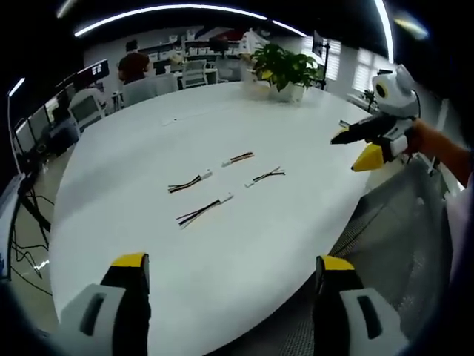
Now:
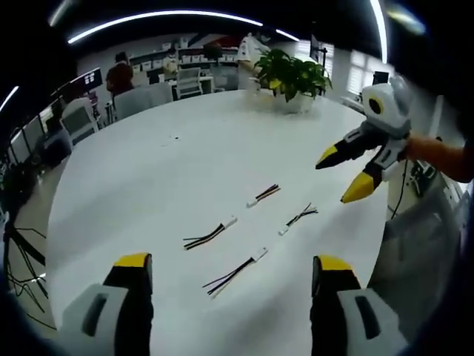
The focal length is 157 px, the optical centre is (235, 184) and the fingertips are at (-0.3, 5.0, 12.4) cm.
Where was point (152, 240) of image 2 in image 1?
[144, 191]
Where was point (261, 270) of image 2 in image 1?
[226, 210]
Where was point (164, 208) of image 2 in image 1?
[157, 167]
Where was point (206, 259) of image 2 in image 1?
[183, 199]
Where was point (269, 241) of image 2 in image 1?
[235, 190]
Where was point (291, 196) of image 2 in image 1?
[263, 161]
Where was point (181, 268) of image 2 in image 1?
[162, 206]
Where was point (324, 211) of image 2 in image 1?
[291, 173]
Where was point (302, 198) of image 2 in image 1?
[273, 163]
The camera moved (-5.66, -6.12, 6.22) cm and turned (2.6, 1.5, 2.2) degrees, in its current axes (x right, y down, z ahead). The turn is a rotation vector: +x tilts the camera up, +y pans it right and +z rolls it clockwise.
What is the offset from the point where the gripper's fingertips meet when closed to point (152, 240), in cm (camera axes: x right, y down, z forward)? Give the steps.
Same point in image 1: (144, 191)
Lens distortion: too large to triangulate
Depth ≈ 20.9 cm
Right of the camera ≈ -13.0 cm
Down from the camera ≈ 8.8 cm
Offset = (right, down, depth) - fingertips = (-13.0, 8.8, 20.9) - (-0.3, 5.0, 12.4) = (-12.7, 3.8, 8.5) cm
Between the fingers? no
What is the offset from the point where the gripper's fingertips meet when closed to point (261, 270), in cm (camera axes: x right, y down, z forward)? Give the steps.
Same point in image 1: (226, 210)
Lens distortion: too large to triangulate
Depth ≈ 18.5 cm
Right of the camera ≈ 3.5 cm
Down from the camera ≈ 11.5 cm
Offset = (right, down, depth) - fingertips = (3.5, 11.5, 18.5) - (-0.3, 5.0, 12.4) = (3.8, 6.5, 6.1) cm
Between the fingers? no
